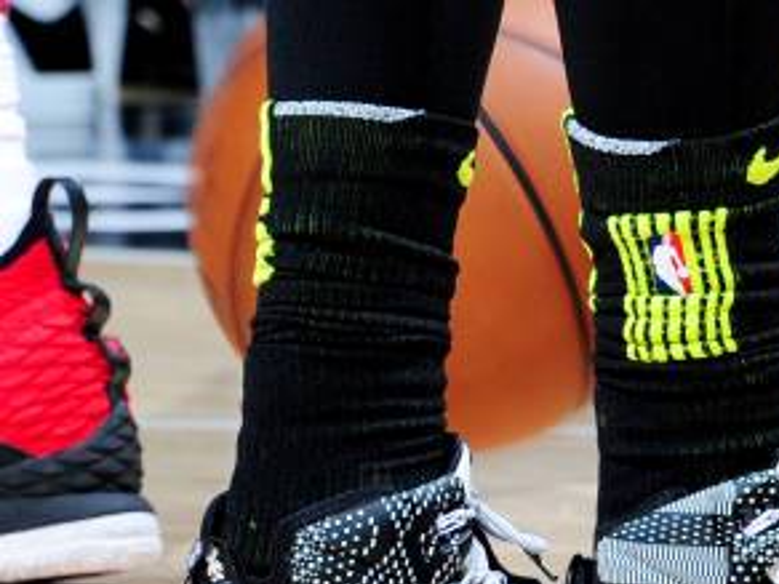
sensor-to-black crew sock at x=345, y=310 distance - 8 feet
the spot at x=657, y=444 observed depth - 8 feet
lens-to-spot at x=284, y=345 distance - 8 feet
the spot at x=758, y=305 camera range - 8 feet
the spot at x=745, y=582 camera depth - 8 feet
